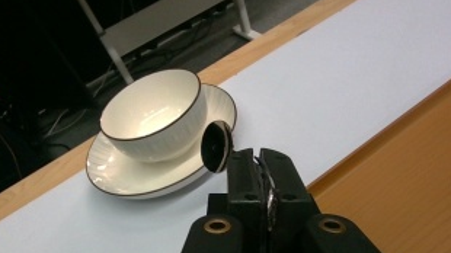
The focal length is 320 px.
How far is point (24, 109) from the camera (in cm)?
176.2
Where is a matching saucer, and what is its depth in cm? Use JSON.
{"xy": [130, 178], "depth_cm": 35.3}
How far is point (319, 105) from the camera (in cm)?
35.5
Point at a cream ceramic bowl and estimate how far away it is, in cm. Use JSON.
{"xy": [153, 118], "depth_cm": 37.5}
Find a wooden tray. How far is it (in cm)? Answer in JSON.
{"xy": [434, 186], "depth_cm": 24.7}
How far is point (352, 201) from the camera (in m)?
0.259
